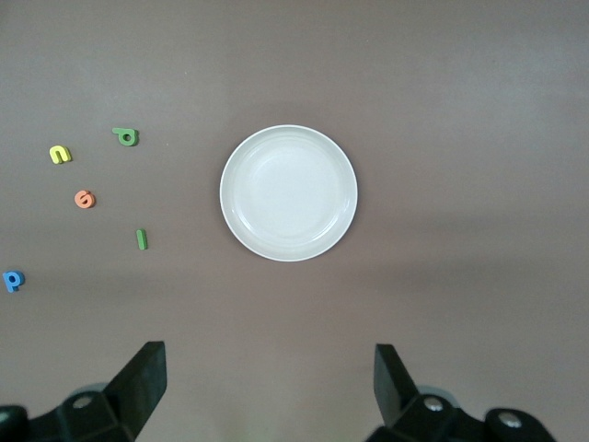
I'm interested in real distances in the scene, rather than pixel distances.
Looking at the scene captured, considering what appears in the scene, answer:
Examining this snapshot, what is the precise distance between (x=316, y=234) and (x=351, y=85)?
221mm

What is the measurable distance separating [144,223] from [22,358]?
330 millimetres

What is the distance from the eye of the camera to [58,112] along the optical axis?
51.2 cm

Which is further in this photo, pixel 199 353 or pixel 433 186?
pixel 199 353

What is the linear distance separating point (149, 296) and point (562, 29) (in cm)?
72.3

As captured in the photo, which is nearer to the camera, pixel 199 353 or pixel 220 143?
pixel 220 143

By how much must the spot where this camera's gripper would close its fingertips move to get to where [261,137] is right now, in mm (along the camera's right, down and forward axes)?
(-38, -179, 337)

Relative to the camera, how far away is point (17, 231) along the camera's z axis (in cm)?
55.1

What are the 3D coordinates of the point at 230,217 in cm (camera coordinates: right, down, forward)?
(-9.8, -0.7, 52.6)

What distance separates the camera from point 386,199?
537 mm

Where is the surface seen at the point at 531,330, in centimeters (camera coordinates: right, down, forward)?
(38.7, 17.7, 58.1)

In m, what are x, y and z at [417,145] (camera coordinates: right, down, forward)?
(0.176, -0.112, 0.520)

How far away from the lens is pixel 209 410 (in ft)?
2.04

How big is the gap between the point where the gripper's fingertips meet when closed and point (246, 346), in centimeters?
45.9

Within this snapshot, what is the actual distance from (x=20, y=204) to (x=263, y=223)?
37.5 cm

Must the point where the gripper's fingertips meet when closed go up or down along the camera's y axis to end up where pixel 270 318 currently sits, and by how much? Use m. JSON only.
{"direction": "down", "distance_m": 0.096}

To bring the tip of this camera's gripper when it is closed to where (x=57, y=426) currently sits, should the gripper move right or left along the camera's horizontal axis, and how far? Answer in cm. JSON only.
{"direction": "left", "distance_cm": 5.5}

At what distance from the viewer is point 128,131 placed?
1.675 ft

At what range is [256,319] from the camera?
581 millimetres

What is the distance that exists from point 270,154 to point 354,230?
0.17m

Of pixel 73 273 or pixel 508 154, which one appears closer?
pixel 508 154

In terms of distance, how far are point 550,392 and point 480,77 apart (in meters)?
0.54

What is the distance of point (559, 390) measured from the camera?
1.981 feet

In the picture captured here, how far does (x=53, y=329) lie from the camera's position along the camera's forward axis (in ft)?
1.93

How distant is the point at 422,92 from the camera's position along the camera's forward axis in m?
0.50
